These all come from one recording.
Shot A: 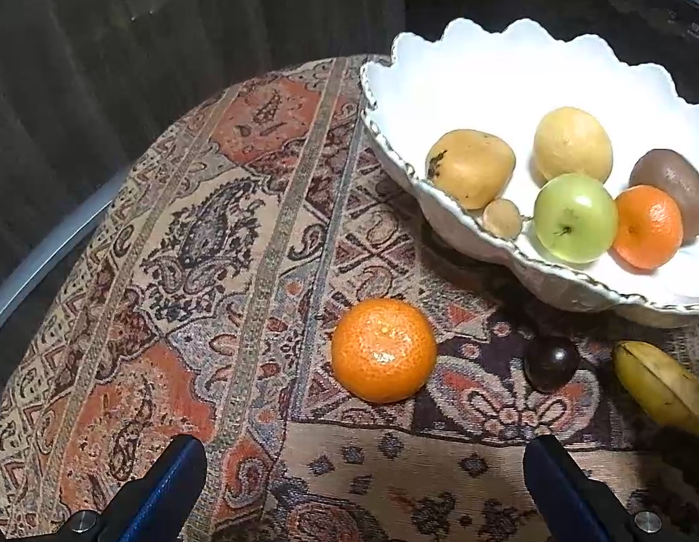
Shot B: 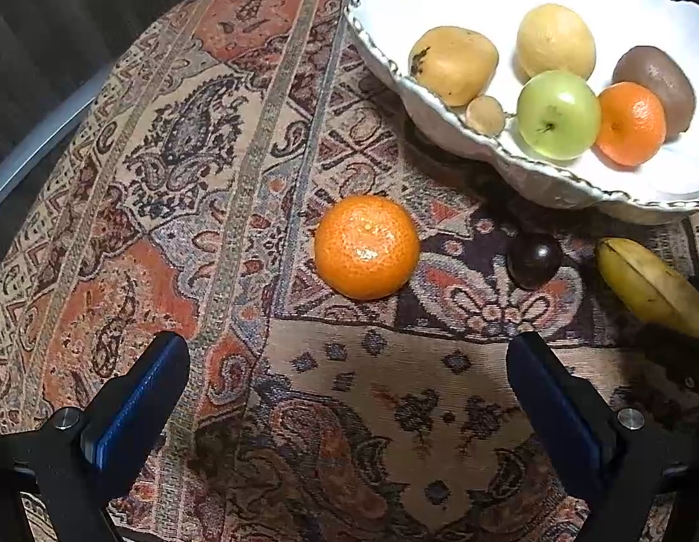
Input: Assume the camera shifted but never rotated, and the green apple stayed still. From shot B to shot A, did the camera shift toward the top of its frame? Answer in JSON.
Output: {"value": "yes"}
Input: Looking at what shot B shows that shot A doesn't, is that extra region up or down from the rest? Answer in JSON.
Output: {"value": "down"}
